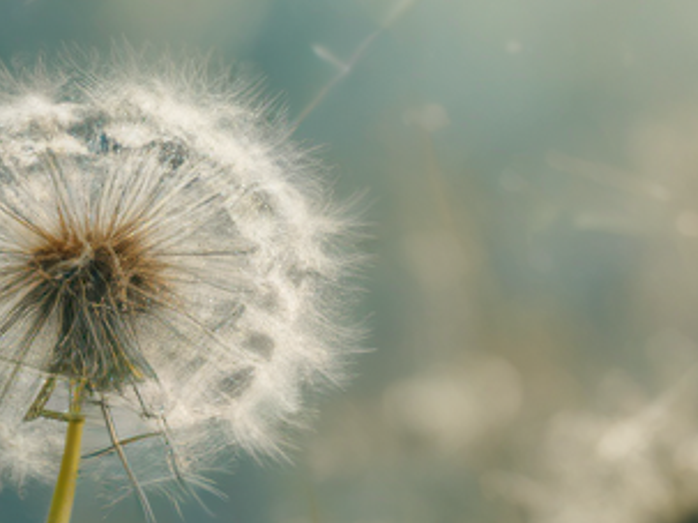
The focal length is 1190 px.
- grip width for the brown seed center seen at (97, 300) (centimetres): 1.3
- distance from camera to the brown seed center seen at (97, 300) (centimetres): 9.7
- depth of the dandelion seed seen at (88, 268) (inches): 3.9
